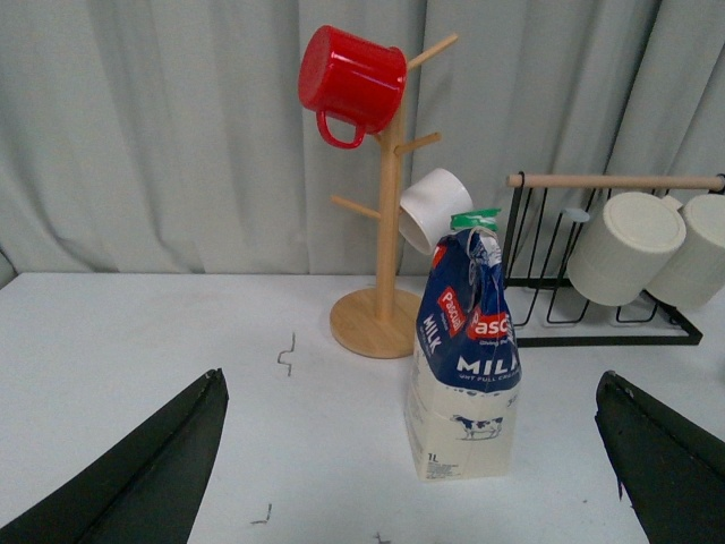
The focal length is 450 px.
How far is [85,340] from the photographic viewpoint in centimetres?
51.0

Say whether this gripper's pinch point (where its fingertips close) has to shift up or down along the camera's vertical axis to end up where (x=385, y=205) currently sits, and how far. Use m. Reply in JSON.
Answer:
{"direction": "up", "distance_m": 0.094}

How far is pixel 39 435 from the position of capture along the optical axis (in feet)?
1.313

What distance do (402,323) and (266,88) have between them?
296 millimetres

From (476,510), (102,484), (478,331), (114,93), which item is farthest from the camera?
(114,93)

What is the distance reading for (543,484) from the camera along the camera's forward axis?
0.365 metres

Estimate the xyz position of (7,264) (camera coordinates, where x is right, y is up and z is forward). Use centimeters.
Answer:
(-48.7, 2.0, 61.2)

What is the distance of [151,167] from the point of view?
534mm

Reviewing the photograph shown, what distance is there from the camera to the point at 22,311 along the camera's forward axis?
555 millimetres

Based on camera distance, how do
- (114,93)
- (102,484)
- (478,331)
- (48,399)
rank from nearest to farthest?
(102,484)
(478,331)
(48,399)
(114,93)

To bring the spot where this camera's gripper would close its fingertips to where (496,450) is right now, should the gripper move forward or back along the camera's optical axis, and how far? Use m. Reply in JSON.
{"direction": "forward", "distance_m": 0.246}

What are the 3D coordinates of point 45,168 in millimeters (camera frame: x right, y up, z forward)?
(-379, 132, 534)

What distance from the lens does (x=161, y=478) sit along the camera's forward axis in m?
0.074

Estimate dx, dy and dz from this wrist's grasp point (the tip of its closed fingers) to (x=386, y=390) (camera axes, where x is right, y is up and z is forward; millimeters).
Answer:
(15, -90, 350)

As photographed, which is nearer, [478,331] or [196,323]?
[478,331]

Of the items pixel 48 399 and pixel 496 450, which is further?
pixel 48 399

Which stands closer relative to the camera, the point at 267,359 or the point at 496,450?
the point at 496,450

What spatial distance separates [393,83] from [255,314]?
0.317 metres

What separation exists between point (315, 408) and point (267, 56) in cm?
35.6

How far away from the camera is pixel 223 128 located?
492 mm

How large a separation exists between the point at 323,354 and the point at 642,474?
42.4 centimetres

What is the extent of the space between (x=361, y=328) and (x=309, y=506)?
209 millimetres

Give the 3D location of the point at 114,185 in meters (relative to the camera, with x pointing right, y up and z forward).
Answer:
(-0.298, 0.112, 0.538)

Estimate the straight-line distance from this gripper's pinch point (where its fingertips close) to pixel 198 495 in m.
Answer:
0.048

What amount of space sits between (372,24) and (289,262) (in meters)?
0.307

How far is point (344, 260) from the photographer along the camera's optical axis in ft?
2.012

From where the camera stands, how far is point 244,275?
2.067ft
